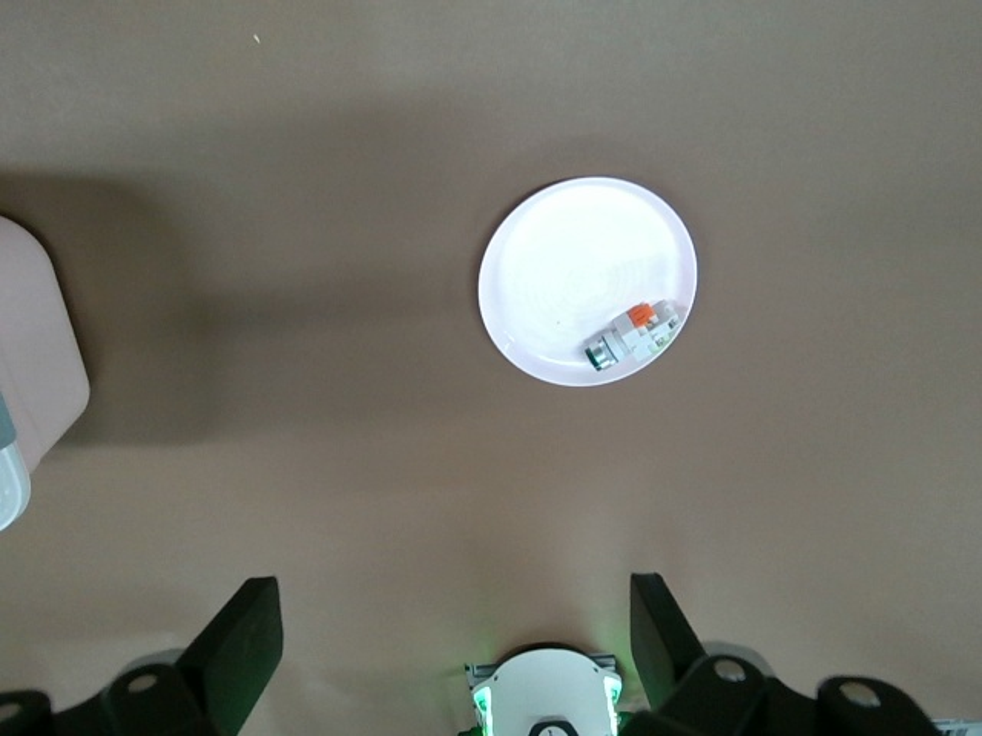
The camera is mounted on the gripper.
Input: Still short of the white lidded box at (31, 354) after the jaws advance 50 centimeters straight ahead? (Y/N)
Output: N.
Input: How far does the hand need to go straight ahead to be even with the pink plate at (559, 261)? Answer in cm.
Output: 35.3
Input: By how much, and which way, is the pink plate at (559, 261) off to the side of the gripper? Answer in cm.
Output: right 6.9
Input: What planar move lines the claw up with the white lidded box at (31, 354), no forward motion? Answer in cm.
Output: left 33.5, up 3.9
